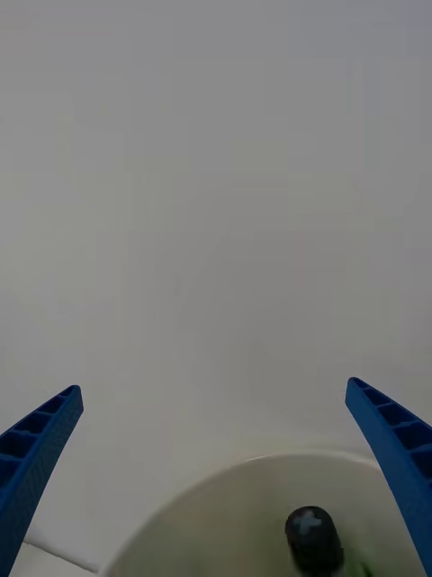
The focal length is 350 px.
Input: Please tell me the depth of the spot at (102,273) as seen from the camera.
A: 0.14 m
B: 0.30 m
C: 0.61 m
D: 1.27 m
Output: B
Input: How far away from the viewer does the spot at (328,262) sit?
A: 0.09 m
B: 0.14 m
C: 0.21 m
D: 0.30 m
Output: C
Input: Is the camera more than 0.1 m away from the spot at (227,311)?
A: Yes
B: No
Output: A
Input: What's the 3D distance the spot at (197,370) to the spot at (56,193)?
A: 0.36 m
B: 0.19 m
C: 0.09 m
Output: B
Input: Guess how far the spot at (148,384) is from the lens.
A: 0.47 m
B: 0.31 m
C: 0.20 m
D: 0.72 m
Output: B
Input: Please tell me the depth of the spot at (56,193) as seen from the camera.
A: 0.53 m
B: 1.82 m
C: 0.29 m
D: 0.99 m
Output: C
Input: Say the depth of the spot at (16,256).
A: 0.24 m
B: 0.34 m
Output: B
Input: depth from camera for the spot at (197,370)
A: 0.19 m
B: 0.42 m
C: 0.28 m
D: 0.12 m
Output: C
